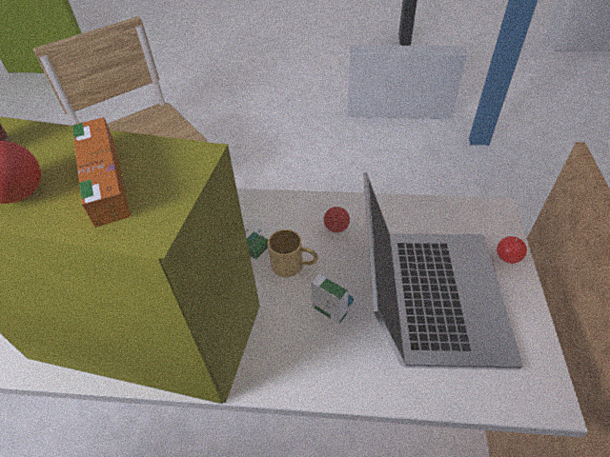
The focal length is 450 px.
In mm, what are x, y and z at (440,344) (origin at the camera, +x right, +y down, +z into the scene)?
(257, 219, 854)

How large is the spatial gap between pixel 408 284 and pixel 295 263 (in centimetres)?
24.1

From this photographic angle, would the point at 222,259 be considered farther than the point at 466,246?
No

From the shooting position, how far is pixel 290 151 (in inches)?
100.87

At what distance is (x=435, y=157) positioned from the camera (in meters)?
2.486

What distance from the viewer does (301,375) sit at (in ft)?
2.741

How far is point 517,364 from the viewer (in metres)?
0.824

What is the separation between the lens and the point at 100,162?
0.550 m

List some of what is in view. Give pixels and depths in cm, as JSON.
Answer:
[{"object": "mug", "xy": [286, 246], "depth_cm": 101.4}, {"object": "box", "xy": [99, 173], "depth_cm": 53.5}]

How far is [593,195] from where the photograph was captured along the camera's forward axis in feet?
3.030

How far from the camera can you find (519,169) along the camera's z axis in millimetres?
2395

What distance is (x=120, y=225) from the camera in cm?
53.3

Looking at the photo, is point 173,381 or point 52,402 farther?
point 52,402

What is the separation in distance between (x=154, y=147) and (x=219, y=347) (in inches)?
12.87

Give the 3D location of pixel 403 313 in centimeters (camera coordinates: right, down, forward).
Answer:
(19.7, 17.0, 90.2)

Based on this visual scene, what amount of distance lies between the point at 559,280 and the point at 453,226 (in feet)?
0.895

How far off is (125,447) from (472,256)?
1.302 m

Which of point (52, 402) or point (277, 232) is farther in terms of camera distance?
point (52, 402)
